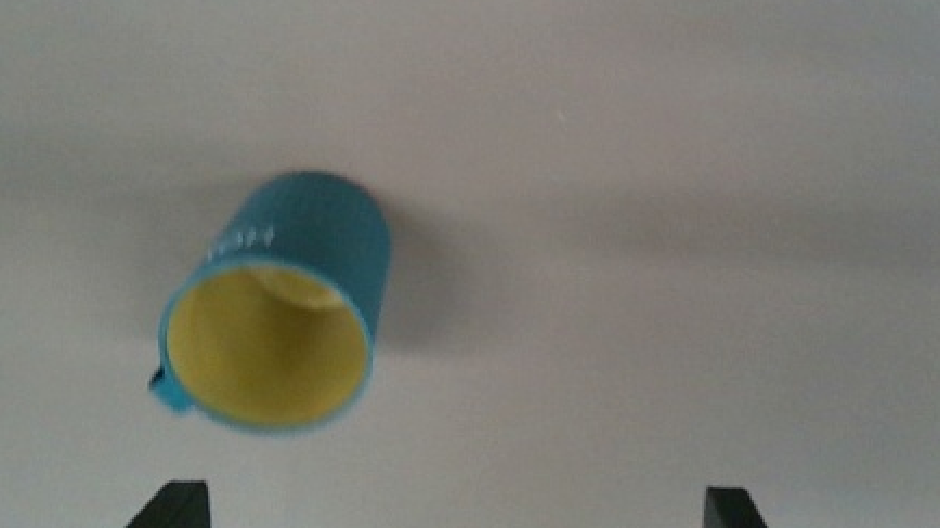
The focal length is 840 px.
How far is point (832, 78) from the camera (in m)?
0.375
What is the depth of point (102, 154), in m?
0.392
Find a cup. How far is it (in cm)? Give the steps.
Pixel: (267, 336)
Edges: (251, 426), (294, 175)
Size in pixels = sqrt((294 - 251)**2 + (426 - 175)**2) = 255 px
True size ~ 11.2 cm
Depth = focal length * true size / size in pixels = 840 * 11.2 / 255 = 36.9 cm
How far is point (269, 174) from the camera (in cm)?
39.7
